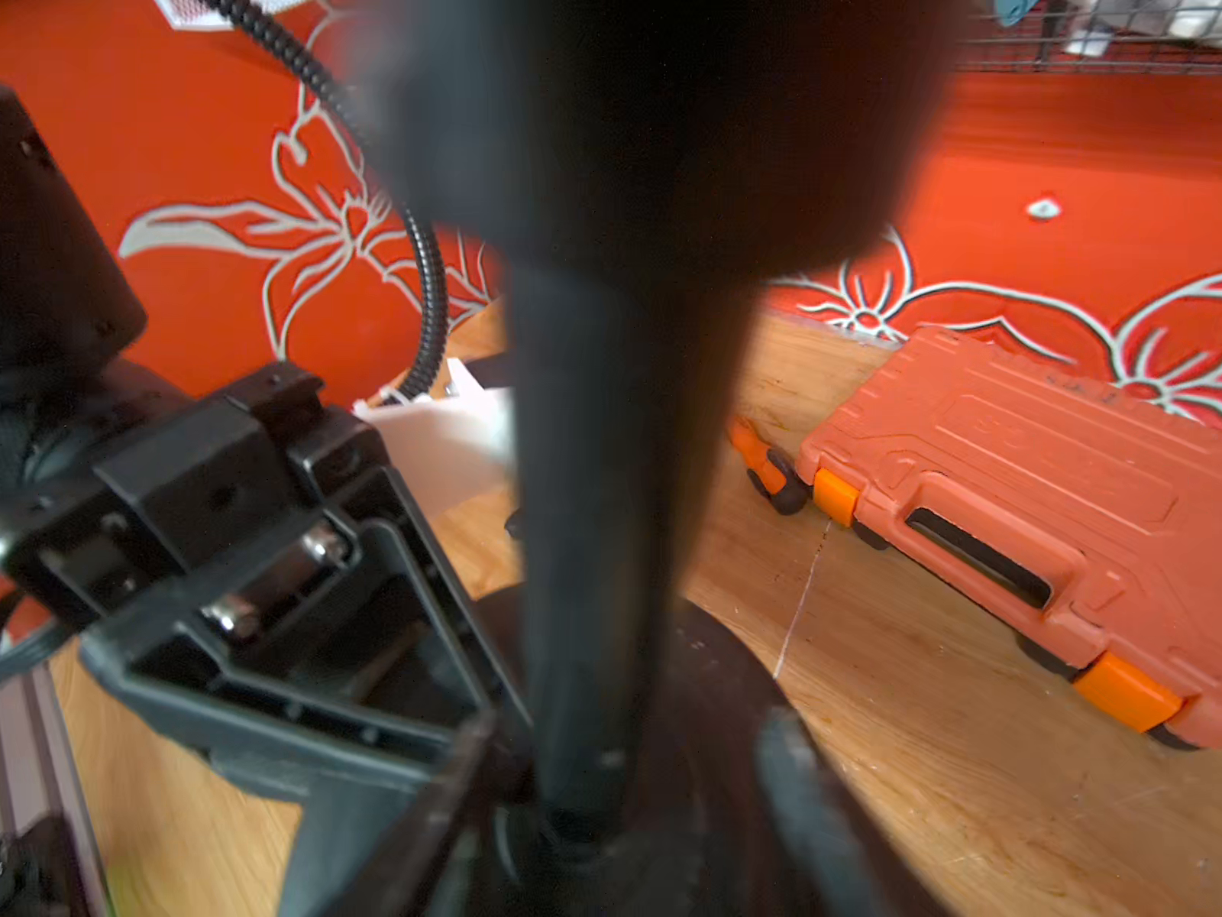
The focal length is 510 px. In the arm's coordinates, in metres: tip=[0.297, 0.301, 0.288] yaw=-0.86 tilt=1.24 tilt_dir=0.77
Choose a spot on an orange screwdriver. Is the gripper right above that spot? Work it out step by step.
Orange screwdriver: pixel (765, 468)
Going straight down, the gripper lands at: (725, 905)
Error right in the image ≈ 0.065 m
Error up in the image ≈ 0.259 m
Image right, in the arm's axes = (cos(yaw), sin(yaw)) = (cos(-0.86), sin(-0.86)) = (0.652, -0.758)
Image up, in the arm's axes = (-sin(yaw), cos(yaw)) = (0.758, 0.652)
Move = error right · image right + error up · image up = 0.065 · (0.652, -0.758) + 0.259 · (0.758, 0.652) = (0.239, 0.120) m
New position = tip + move = (0.297, 0.301) + (0.239, 0.120) = (0.536, 0.421) m
Distance to move = √(0.239² + 0.120²) = 0.267 m
Lined up (within 0.02 m)? 0.267 ≥ 0.02, so no
